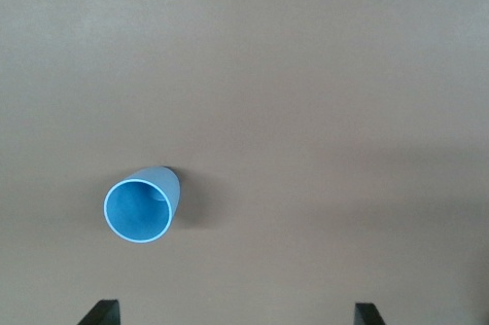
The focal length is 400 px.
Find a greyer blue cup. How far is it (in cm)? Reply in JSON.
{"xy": [142, 204], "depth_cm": 53.9}
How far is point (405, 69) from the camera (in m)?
0.521
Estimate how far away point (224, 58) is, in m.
0.516
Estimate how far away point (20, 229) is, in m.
0.577
